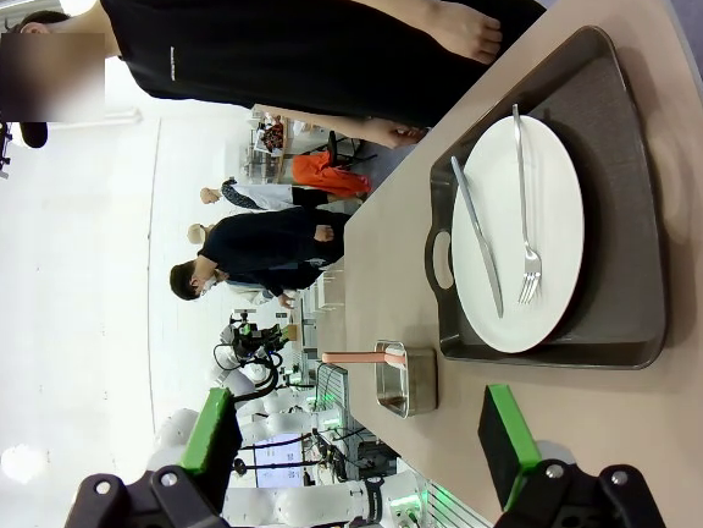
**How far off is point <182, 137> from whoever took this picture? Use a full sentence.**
The range from the camera to point <182, 137> is 4.186 m.

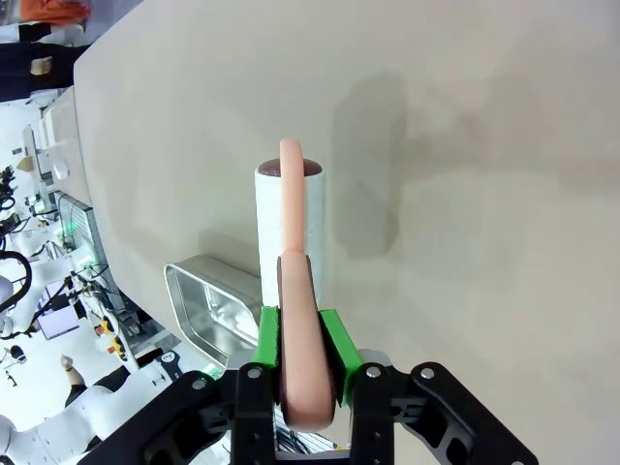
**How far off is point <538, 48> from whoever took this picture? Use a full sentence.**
The range from the camera to point <538, 48> is 0.153 m.

